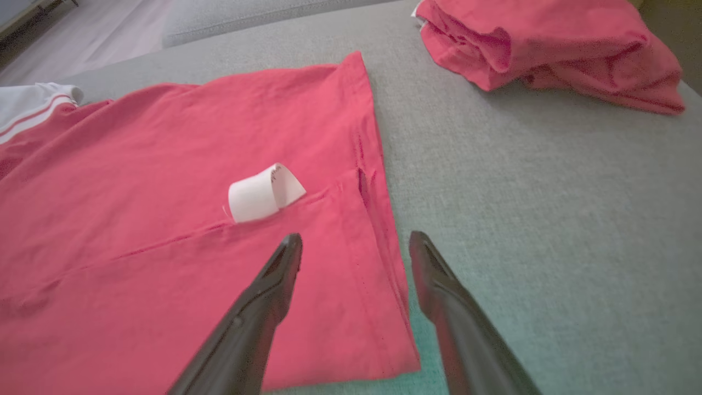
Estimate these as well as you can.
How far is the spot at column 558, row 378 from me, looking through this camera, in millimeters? The camera is 112 mm from the spot at column 558, row 378.
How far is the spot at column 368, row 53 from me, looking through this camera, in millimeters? The camera is 242 mm from the spot at column 368, row 53.
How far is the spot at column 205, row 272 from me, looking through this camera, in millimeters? The camera is 152 mm from the spot at column 205, row 272.
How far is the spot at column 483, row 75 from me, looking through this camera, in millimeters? The camera is 192 mm from the spot at column 483, row 75.
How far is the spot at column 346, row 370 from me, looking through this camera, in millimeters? The camera is 124 mm from the spot at column 346, row 370.
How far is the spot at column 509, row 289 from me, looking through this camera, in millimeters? The camera is 132 mm from the spot at column 509, row 289.
